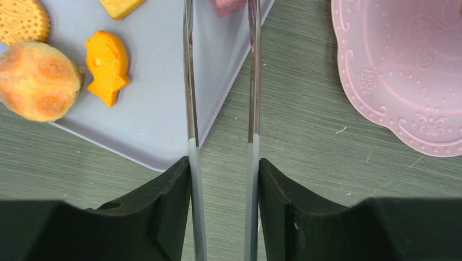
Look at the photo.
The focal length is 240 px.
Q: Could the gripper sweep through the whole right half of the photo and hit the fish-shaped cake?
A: no
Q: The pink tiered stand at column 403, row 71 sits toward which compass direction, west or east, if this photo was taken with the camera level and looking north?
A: east
